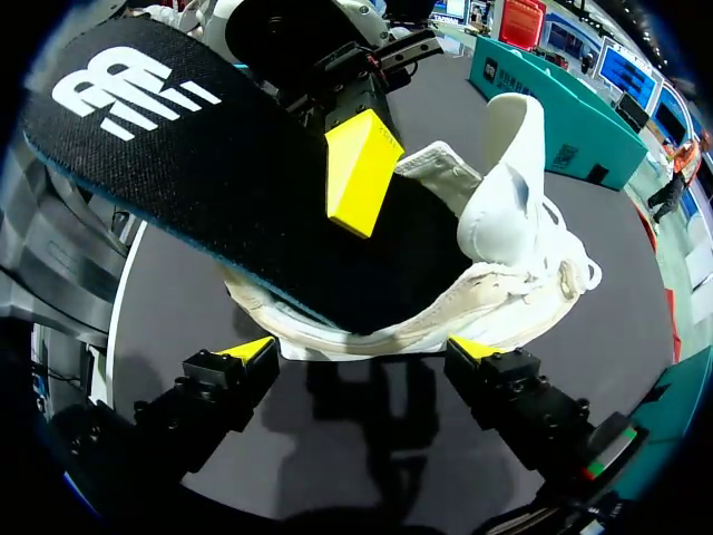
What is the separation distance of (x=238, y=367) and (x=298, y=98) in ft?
0.46

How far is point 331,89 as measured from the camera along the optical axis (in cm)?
10.0

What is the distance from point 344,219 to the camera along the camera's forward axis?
0.242 feet

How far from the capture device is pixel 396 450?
0.13m

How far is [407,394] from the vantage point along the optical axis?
0.16 metres

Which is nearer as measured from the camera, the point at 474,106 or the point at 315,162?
the point at 315,162

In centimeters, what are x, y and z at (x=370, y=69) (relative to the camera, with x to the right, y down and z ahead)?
(0.4, -9.6, 9.4)

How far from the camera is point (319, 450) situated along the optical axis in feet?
0.45

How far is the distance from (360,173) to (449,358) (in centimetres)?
9.7

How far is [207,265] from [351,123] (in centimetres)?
22.3

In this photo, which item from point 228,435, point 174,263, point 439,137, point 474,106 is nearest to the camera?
point 228,435

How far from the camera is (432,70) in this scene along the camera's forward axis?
46.1cm

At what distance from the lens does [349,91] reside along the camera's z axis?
9.1 centimetres

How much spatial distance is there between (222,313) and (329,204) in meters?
0.18

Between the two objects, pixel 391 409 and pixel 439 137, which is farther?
pixel 439 137

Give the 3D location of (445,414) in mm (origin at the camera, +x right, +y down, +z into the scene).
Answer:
(65, 122, 146)

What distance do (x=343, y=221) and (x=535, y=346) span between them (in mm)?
209

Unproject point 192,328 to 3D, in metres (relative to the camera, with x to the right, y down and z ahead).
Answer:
(-0.170, 0.072, 0.185)

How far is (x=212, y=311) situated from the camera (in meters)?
0.19

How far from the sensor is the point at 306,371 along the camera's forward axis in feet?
0.55

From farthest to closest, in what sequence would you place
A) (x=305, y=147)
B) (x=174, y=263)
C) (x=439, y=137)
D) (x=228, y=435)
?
(x=439, y=137) → (x=174, y=263) → (x=228, y=435) → (x=305, y=147)

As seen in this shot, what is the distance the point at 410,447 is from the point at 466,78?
2.388ft

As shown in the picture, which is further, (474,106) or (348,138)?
(474,106)
